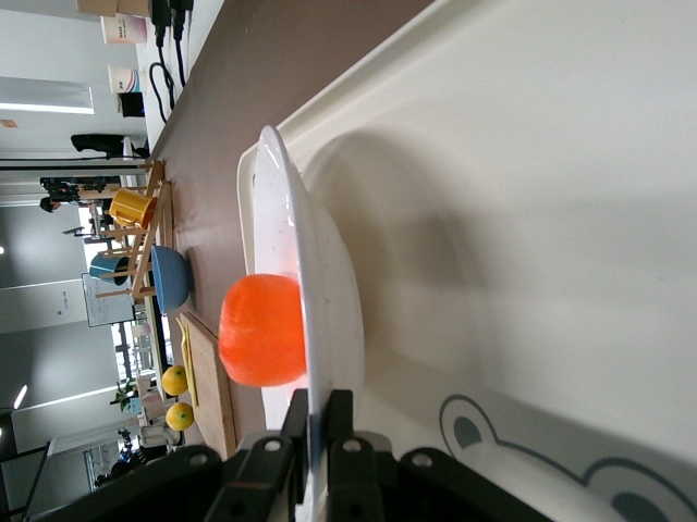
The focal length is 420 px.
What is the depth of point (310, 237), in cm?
16.1
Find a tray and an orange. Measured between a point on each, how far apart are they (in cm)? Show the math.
Tray: at (497, 163), depth: about 15.3 cm
Orange: at (259, 332), depth: about 22.1 cm
Offset across the image: about 12.4 cm
Depth offset = 22.1 - 15.3 = 6.8 cm
Total distance = sqrt(offset across the image^2 + depth offset^2) = sqrt(12.4^2 + 6.8^2) = 14.1 cm
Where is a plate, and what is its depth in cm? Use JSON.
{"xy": [330, 299], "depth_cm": 16.5}
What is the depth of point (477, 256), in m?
0.167
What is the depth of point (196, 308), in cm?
77.1
